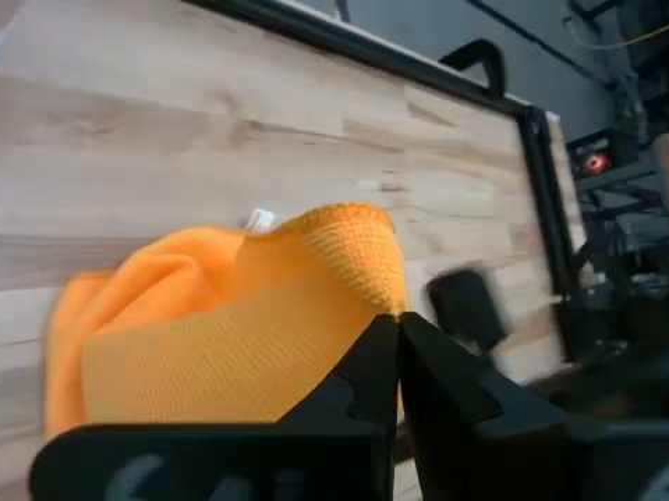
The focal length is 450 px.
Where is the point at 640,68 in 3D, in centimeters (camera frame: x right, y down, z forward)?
(275.5, -163.9, 393.3)

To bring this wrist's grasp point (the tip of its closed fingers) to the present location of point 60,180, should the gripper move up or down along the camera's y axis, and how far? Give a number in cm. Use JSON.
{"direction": "up", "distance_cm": 6.4}

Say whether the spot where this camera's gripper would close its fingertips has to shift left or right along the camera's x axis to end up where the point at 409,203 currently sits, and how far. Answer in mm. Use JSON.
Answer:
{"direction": "right", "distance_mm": 71}

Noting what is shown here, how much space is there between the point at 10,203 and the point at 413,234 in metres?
0.370

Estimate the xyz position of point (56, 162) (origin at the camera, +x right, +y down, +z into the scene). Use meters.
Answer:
(-0.174, -0.056, 0.289)

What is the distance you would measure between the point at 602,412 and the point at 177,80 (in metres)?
0.359

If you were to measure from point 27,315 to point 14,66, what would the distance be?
0.154 m

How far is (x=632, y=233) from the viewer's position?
2701 mm

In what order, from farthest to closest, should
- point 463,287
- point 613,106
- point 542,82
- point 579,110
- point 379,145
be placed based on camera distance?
point 613,106, point 579,110, point 542,82, point 379,145, point 463,287

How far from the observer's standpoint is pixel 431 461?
0.076m

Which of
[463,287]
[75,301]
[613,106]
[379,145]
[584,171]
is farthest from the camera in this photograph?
[613,106]

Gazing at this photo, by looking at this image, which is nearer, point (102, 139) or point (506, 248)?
point (102, 139)

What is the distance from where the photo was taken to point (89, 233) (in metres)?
0.293

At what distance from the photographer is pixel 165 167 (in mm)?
335

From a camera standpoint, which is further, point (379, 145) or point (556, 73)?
point (556, 73)

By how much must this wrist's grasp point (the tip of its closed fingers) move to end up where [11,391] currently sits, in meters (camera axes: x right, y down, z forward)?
(-0.192, 0.058, 0.143)

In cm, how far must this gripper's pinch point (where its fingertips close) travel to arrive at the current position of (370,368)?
3.6

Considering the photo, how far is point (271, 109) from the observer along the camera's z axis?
0.411 m

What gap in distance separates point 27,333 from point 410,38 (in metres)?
2.285

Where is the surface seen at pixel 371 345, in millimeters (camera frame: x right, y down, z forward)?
(7, 18, 84)

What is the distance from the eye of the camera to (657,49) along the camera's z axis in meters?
3.796

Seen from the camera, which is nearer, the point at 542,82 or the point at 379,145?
the point at 379,145

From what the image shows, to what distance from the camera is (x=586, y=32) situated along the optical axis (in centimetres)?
422.7

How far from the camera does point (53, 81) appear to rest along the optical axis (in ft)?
0.975

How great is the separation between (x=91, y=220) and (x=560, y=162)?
810mm

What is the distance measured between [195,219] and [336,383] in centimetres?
29.7

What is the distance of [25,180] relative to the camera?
0.276 meters
